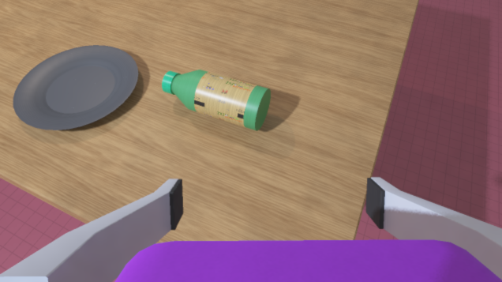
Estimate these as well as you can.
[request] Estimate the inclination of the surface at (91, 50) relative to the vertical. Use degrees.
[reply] 77°.
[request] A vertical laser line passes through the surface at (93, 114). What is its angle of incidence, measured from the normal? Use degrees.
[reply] 16°.
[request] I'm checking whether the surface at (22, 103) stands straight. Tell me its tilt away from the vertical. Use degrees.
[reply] 77°.
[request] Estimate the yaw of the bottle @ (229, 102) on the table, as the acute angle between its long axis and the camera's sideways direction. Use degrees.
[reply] 23°.
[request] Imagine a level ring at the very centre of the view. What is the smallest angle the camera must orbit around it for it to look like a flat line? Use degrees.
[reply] 55°.
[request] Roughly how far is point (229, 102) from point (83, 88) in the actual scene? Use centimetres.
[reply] 23.1 cm.
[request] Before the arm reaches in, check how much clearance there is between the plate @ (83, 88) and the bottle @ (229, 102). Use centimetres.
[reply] 4.7 cm.
